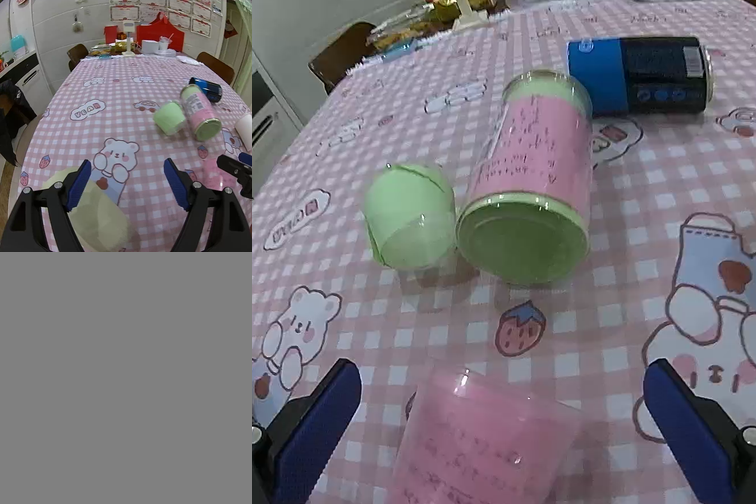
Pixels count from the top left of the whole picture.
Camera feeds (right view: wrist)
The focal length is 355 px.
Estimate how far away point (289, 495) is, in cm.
6.0
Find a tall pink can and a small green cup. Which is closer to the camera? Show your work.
Tall pink can: pixel (531, 188), depth ≈ 15.1 cm
Small green cup: pixel (410, 216), depth ≈ 19.4 cm
Depths: 15.1 < 19.4
Closer to the camera: tall pink can
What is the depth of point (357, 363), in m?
0.205
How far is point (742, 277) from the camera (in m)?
0.160
